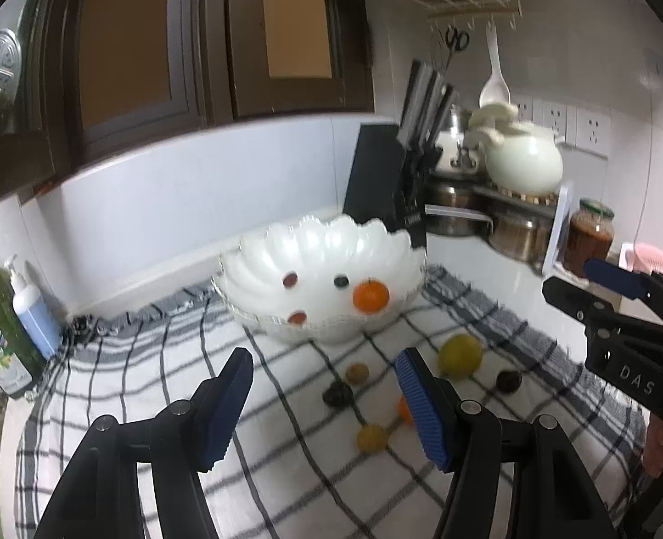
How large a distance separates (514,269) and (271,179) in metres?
0.478

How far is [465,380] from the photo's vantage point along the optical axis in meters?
0.259

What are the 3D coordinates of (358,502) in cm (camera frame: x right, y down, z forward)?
(2.2, 18.0, 16.3)

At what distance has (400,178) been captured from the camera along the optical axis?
0.410 metres

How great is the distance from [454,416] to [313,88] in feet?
2.072

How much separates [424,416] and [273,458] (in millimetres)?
187

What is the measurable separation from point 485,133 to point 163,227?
529 mm

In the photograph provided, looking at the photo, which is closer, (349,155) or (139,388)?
(139,388)

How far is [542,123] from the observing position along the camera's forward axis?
1.408 feet

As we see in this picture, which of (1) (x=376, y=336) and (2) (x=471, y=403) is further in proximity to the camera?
(1) (x=376, y=336)

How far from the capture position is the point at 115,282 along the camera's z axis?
373 millimetres

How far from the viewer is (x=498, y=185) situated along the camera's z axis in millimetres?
433

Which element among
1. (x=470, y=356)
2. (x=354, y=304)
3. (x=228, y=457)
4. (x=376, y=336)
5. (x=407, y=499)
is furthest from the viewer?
(x=354, y=304)

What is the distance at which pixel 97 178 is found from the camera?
30.0cm

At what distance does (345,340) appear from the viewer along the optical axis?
0.317 meters

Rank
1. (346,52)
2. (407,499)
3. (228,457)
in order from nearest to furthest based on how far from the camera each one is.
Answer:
(407,499) → (228,457) → (346,52)

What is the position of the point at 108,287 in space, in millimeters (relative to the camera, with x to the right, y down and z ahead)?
(-376, 26, 366)

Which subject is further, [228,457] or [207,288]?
[207,288]

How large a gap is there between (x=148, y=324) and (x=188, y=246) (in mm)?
151

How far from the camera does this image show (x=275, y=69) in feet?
1.514

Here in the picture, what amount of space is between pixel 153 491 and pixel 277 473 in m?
0.123

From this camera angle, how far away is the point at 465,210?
0.514m

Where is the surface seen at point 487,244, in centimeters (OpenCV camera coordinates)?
(33.0, -5.6, 53.1)
